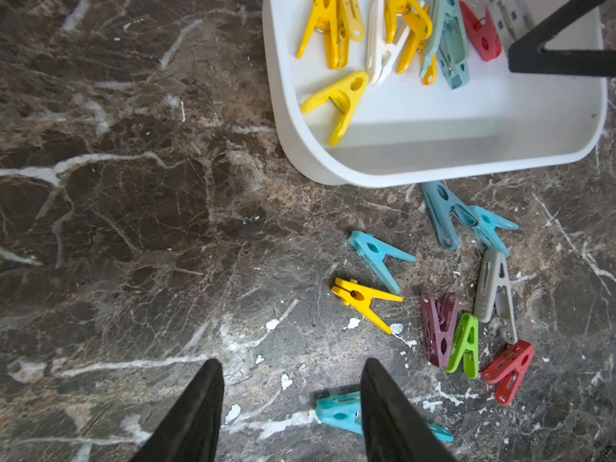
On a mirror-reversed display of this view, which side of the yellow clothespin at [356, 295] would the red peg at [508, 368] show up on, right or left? left
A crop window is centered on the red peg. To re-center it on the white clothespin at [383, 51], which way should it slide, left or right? left
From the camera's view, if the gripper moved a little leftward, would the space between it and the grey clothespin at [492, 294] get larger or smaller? larger
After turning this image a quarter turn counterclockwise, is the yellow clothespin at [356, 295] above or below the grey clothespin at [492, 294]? below
